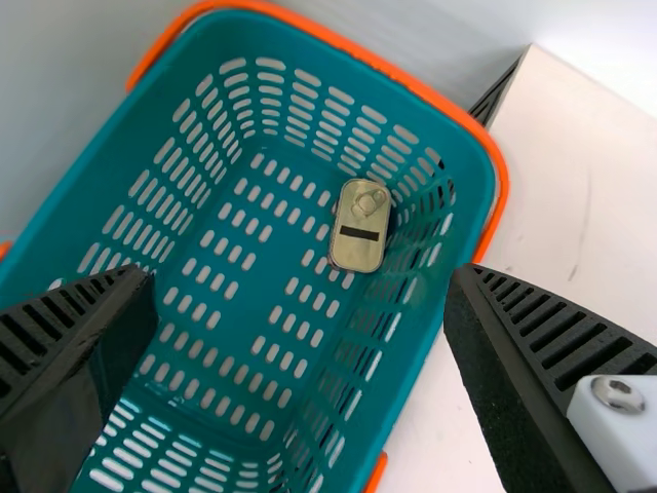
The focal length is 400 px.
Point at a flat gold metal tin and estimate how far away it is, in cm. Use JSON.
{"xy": [360, 227], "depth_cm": 43.3}
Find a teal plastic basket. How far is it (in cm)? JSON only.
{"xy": [468, 180], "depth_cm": 32.3}
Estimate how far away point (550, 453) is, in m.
0.062
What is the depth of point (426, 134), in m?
0.344
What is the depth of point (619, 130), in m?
0.390
